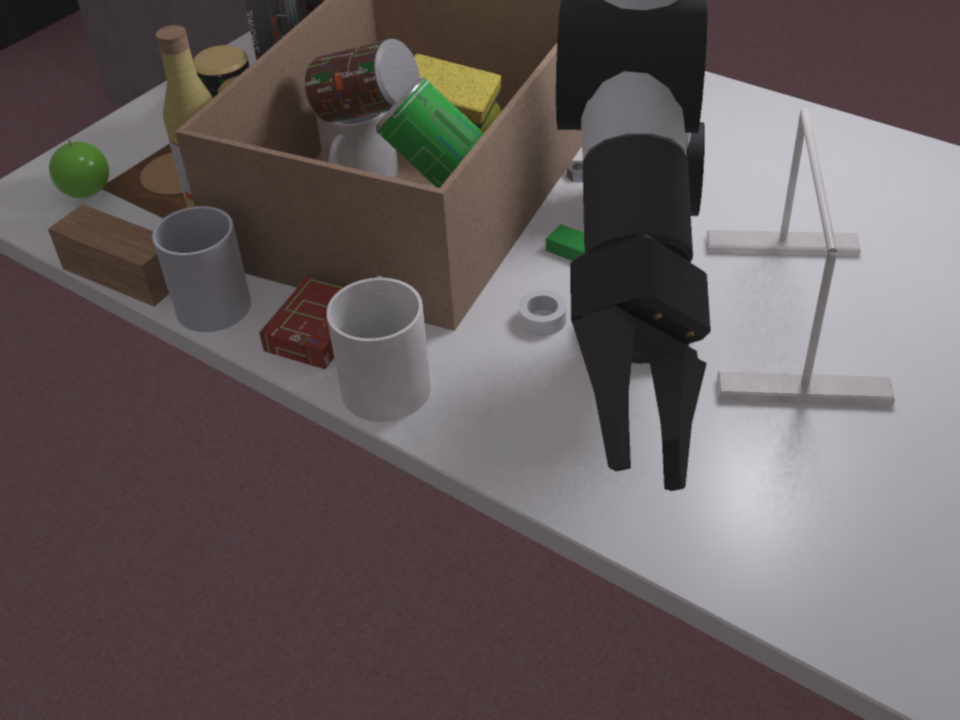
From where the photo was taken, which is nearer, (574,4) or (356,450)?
(574,4)

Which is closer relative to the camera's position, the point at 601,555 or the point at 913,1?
the point at 601,555

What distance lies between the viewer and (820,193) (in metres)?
1.03

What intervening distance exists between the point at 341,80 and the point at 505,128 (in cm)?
20.1

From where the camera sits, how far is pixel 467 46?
1.43 metres

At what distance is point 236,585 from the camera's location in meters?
1.89

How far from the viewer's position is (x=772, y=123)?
1.43 m

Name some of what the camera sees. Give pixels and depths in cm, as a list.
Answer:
- box (302, 325): 115.2 cm
- mug (384, 363): 103.8 cm

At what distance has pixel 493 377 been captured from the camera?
3.693ft

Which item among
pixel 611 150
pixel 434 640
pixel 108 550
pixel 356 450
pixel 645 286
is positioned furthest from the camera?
pixel 356 450

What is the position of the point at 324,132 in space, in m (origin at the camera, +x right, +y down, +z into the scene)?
(-0.177, -0.260, 1.318)

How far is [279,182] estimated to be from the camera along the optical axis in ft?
3.75

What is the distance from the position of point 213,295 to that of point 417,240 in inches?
8.66

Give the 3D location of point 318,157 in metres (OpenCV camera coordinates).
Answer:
(-0.198, -0.248, 1.415)

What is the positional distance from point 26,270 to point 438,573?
1244 millimetres

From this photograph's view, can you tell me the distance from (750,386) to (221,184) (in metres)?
0.57

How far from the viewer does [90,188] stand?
4.440 feet

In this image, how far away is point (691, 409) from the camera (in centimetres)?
68.0
